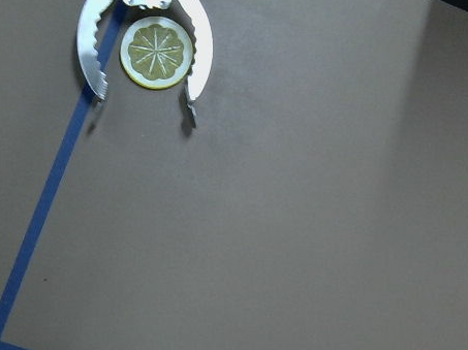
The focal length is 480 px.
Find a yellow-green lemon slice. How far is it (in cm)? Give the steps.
Pixel: (157, 48)
Edge pixels: (122, 43), (190, 62)
Span in the image = √((190 - 122)² + (62 - 43)²) = 71 px
True span ≈ 5.7 cm
Depth = focal length × true span / span in the image = 480 × 5.7 / 71 = 38.5 cm
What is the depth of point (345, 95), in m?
0.406
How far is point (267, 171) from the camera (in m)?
0.390
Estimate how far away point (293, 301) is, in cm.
38.4
